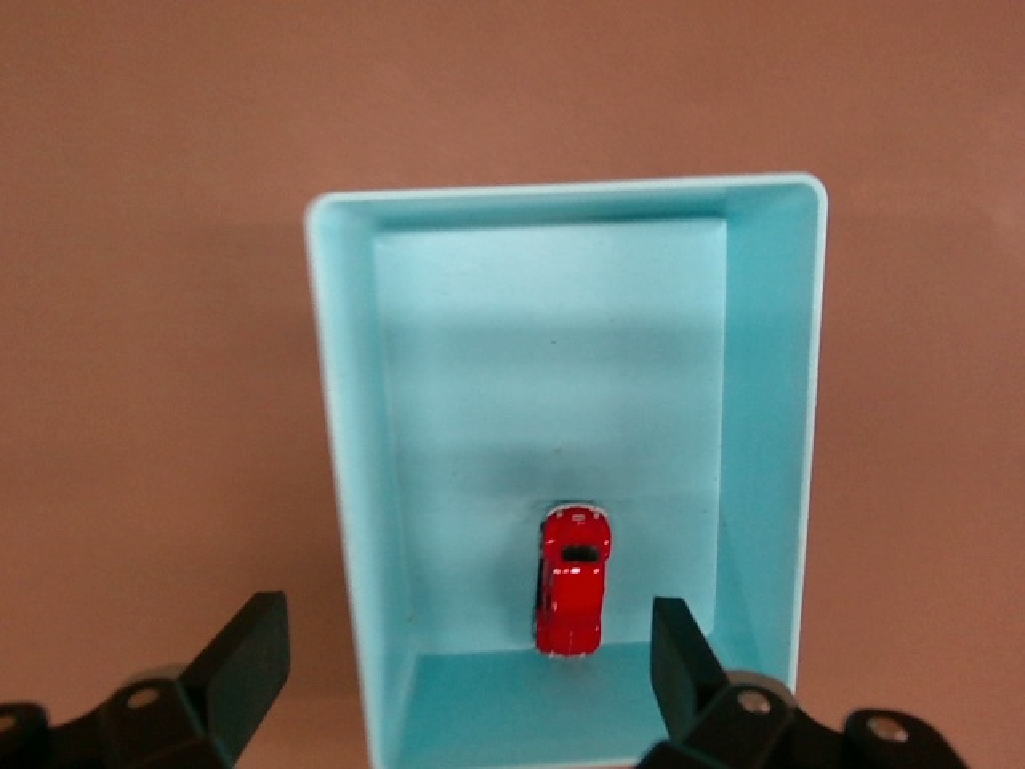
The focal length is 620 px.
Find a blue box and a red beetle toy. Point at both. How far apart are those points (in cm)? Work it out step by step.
Blue box: pixel (345, 417), depth: about 31.9 cm
Red beetle toy: pixel (572, 579), depth: about 39.5 cm
Offset in the image plane: about 16.4 cm
Depth offset = 39.5 - 31.9 = 7.6 cm
Total distance = sqrt(offset in the image plane^2 + depth offset^2) = sqrt(16.4^2 + 7.6^2) = 18.1 cm
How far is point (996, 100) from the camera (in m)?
0.38
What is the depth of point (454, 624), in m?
0.44
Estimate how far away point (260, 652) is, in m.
0.13
